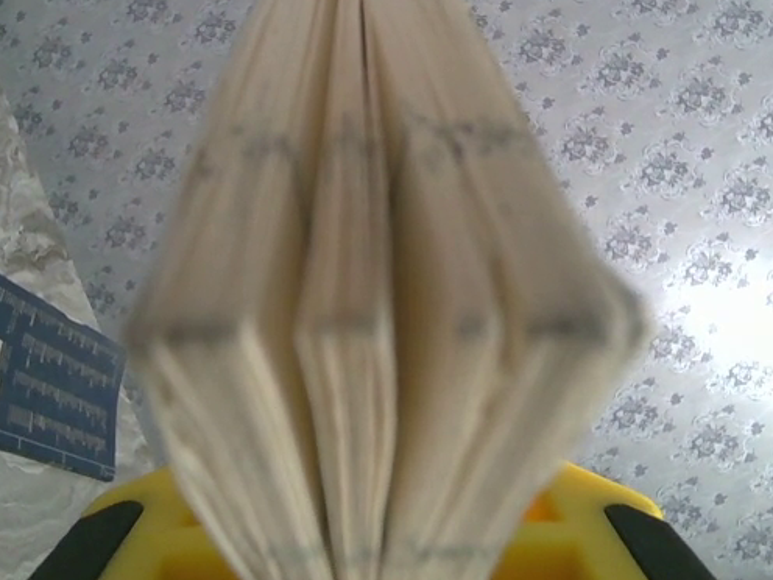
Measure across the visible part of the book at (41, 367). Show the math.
Actual size ≈ 12.8 cm
Edge pixels: (16, 452), (59, 311)
Size in the image = sqrt((59 - 16)^2 + (452 - 311)^2) = 147 px
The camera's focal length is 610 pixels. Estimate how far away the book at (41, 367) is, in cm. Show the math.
Distance from the camera = focal length * actual size / size in the image = 610 * 12.8 / 147 = 53.1 cm
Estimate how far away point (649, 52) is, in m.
0.653
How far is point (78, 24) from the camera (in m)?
0.720
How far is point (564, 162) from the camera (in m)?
0.666
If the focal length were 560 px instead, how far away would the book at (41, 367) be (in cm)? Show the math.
Distance from the camera = focal length * actual size / size in the image = 560 * 12.8 / 147 = 48.8 cm
